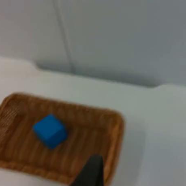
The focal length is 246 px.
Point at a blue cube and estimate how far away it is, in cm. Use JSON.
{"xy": [50, 130], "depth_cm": 54.1}
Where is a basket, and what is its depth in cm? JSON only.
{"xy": [117, 133], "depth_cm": 53.8}
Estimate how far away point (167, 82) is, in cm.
71.9
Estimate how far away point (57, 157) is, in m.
0.558
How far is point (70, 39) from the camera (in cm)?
67.6
